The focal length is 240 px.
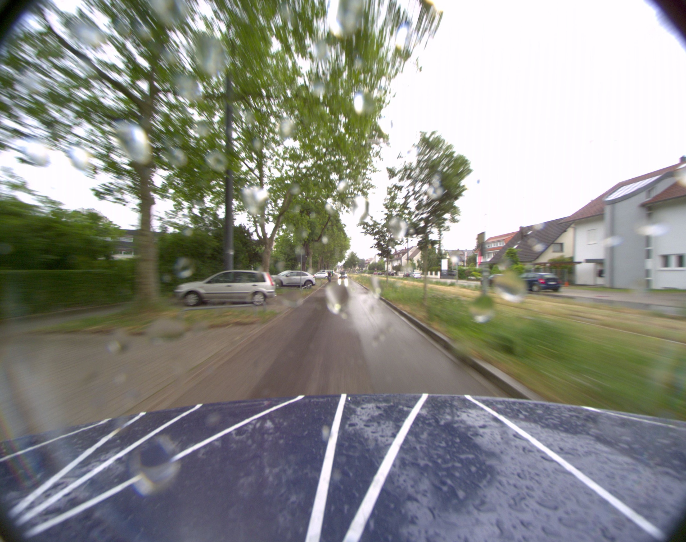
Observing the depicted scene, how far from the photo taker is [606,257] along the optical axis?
21634mm

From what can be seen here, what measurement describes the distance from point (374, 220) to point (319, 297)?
622 centimetres

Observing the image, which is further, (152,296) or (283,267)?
(283,267)

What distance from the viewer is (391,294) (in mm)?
12916

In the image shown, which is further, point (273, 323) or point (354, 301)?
point (354, 301)

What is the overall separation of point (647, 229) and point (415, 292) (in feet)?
76.2

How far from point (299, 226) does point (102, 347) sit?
63.1ft

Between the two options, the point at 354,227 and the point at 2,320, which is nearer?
the point at 2,320

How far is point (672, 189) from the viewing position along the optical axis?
18.7 m

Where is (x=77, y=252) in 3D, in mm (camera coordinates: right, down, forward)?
(-10653, -859, 9636)

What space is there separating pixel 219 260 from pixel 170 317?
37.7 ft

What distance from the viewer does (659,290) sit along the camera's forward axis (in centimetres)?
1768

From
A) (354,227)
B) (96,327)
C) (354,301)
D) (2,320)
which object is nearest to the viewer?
(96,327)

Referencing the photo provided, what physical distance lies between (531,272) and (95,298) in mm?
38299

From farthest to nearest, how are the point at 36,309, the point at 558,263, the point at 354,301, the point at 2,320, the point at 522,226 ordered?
the point at 522,226 > the point at 558,263 > the point at 354,301 > the point at 36,309 > the point at 2,320

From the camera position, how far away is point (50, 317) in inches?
306

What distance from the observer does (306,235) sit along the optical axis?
963 inches

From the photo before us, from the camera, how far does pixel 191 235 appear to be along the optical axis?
14808mm

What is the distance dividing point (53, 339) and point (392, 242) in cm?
1443

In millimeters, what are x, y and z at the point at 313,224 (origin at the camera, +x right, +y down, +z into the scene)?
(-3379, -5315, 26171)

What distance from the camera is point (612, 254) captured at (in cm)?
2094

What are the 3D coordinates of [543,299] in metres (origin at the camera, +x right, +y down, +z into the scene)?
(10.78, 1.37, 13.06)

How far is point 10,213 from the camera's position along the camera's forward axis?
395 inches
